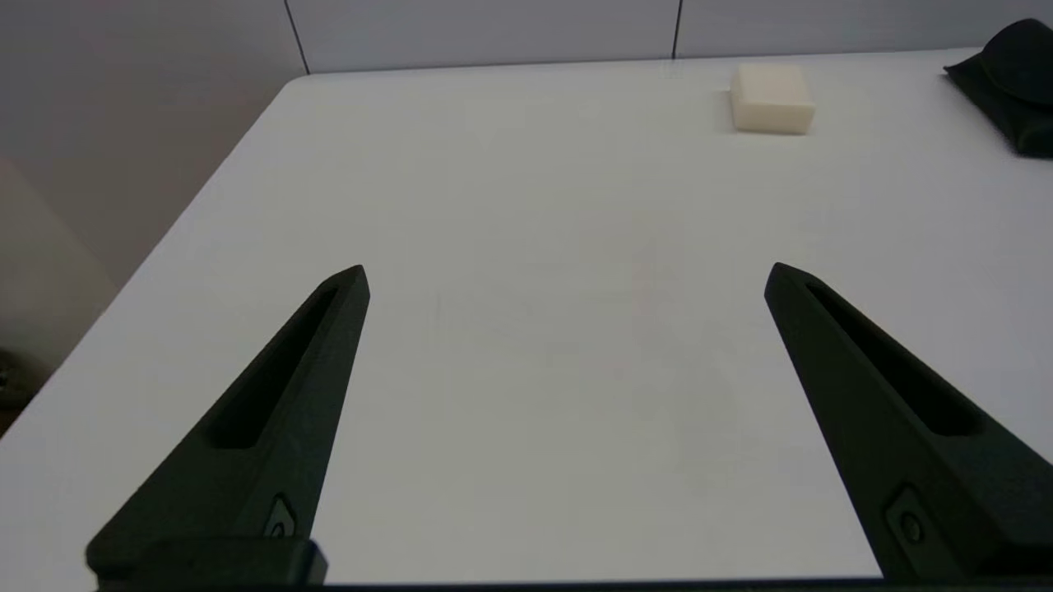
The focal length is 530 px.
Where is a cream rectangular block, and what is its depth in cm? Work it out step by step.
Position in the image: (771, 99)
Edge pixels: (730, 99), (811, 99)
Apparent span = 811 - 730 = 81 px
Physical span ≈ 6.4 cm
Depth = focal length × physical span / apparent span = 530 × 6.4 / 81 = 41.9 cm
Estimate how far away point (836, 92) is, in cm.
49.8
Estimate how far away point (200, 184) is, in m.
0.690
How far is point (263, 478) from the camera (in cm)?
6.9
